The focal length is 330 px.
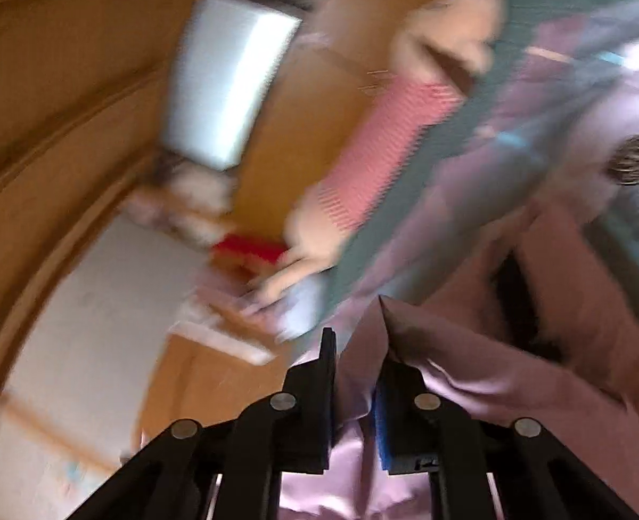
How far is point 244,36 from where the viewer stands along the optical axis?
972mm

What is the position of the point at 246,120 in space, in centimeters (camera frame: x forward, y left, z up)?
(121.0, 30.2, 55.4)

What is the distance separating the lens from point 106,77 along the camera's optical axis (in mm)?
754

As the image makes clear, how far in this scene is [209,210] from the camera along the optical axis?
4.622 ft

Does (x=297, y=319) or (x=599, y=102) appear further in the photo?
(x=297, y=319)

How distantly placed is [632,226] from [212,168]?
1.463 metres

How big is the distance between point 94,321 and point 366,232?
2273mm

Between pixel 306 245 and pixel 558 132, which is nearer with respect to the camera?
pixel 558 132

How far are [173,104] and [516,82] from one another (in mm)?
1261

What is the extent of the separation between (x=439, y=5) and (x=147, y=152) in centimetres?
126.5

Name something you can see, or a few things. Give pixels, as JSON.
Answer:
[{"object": "pink cloth", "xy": [467, 377]}]

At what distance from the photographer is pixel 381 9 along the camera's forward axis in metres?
0.793

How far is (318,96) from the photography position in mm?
1037

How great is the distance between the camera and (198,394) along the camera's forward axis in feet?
3.167

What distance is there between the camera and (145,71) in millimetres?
915

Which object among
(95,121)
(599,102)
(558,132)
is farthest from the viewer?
(95,121)

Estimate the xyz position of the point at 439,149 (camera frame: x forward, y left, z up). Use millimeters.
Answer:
(689, -272, 257)

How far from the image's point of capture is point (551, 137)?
0.329m
